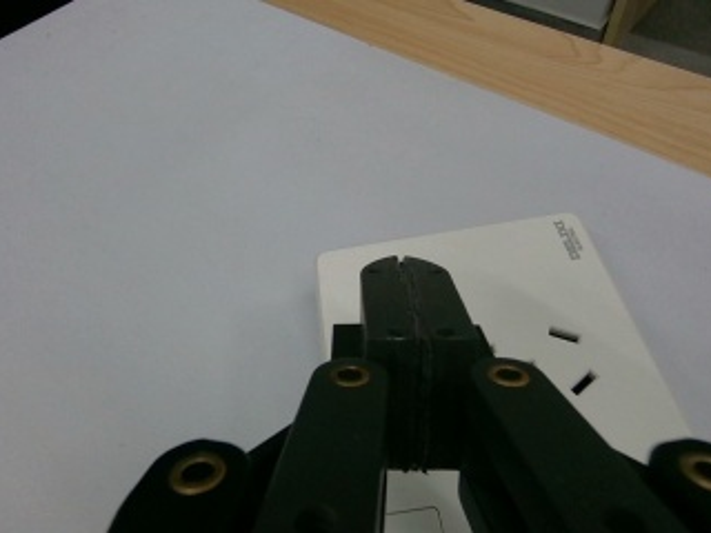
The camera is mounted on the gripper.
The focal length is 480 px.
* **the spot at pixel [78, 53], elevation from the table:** 0 millimetres
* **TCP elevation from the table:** 50 millimetres
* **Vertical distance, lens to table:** 147 millimetres
